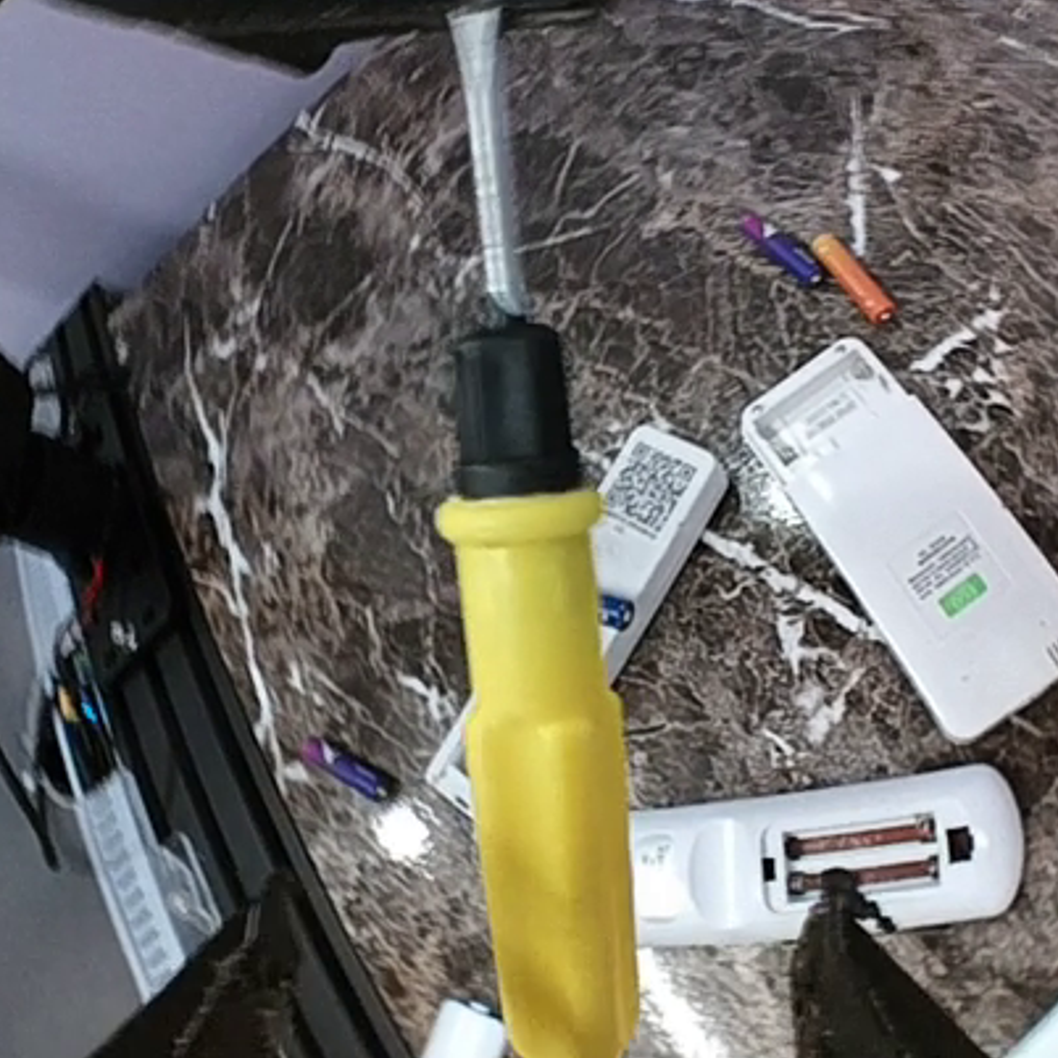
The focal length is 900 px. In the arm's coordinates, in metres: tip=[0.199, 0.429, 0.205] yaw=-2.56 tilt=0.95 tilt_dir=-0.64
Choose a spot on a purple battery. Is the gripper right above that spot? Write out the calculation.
Purple battery: at (330, 756)
Going straight down, the gripper lands at: (567, 947)
Error right in the image ≈ -0.183 m
Error up in the image ≈ 0.055 m
Image right, in the arm's axes = (cos(yaw), sin(yaw)) = (cos(-2.56), sin(-2.56)) = (-0.836, -0.549)
Image up, in the arm's axes = (-sin(yaw), cos(yaw)) = (0.549, -0.836)
Move = error right × image right + error up × image up = -0.183 × (-0.836, -0.549) + 0.055 × (0.549, -0.836) = (0.183, 0.054) m
Goal = tip + move = (0.199, 0.429) + (0.183, 0.054) = (0.382, 0.483) m
Distance to move = √(0.183² + 0.054²) = 0.191 m
Lined up (within 0.02 m)? 0.191 ≥ 0.02, so no
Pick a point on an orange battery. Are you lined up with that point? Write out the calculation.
Orange battery: at (832, 253)
Going straight down, the gripper lands at: (567, 947)
Error right in the image ≈ 0.035 m
Error up in the image ≈ 0.221 m
Image right, in the arm's axes = (cos(yaw), sin(yaw)) = (cos(-2.56), sin(-2.56)) = (-0.836, -0.549)
Image up, in the arm's axes = (-sin(yaw), cos(yaw)) = (0.549, -0.836)
Move = error right × image right + error up × image up = 0.035 × (-0.836, -0.549) + 0.221 × (0.549, -0.836) = (0.092, -0.204) m
Goal = tip + move = (0.199, 0.429) + (0.092, -0.204) = (0.291, 0.225) m
Distance to move = √(0.092² + (-0.204)²) = 0.224 m
Lined up (within 0.02 m)? 0.224 ≥ 0.02, so no
